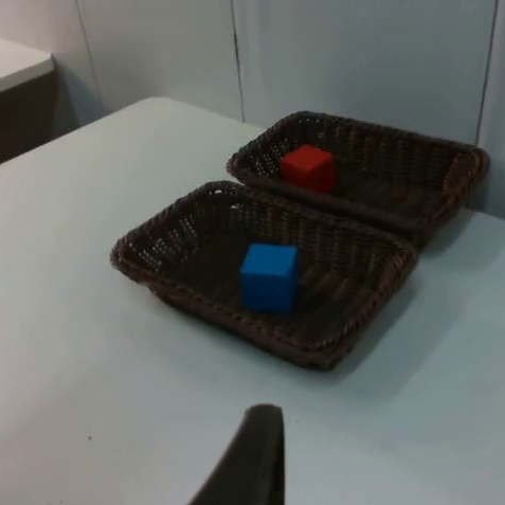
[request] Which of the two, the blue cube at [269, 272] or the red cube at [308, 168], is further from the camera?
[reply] Farther: the red cube
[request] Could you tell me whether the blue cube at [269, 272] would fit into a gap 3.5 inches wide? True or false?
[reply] True.
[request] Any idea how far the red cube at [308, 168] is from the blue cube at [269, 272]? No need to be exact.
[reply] I'd say 8 inches.
